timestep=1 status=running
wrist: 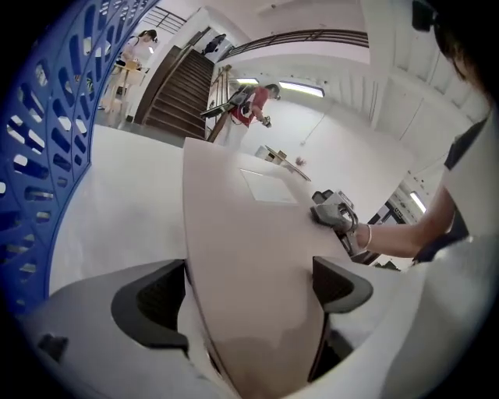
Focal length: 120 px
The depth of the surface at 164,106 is 5.2 ft.
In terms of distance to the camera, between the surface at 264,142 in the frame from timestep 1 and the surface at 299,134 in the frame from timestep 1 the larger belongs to the surface at 264,142 in the frame from timestep 1.
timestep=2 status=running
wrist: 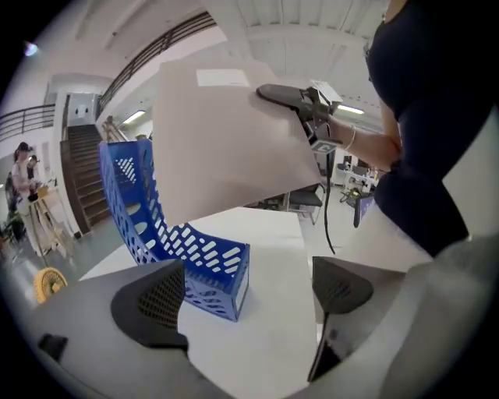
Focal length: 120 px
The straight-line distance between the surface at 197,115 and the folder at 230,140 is 0.2 ft.
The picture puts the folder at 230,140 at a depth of 0.5 ft.
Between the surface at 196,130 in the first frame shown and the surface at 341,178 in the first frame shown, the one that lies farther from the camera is the surface at 196,130 in the first frame shown.
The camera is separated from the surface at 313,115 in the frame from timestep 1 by 7.1 ft.
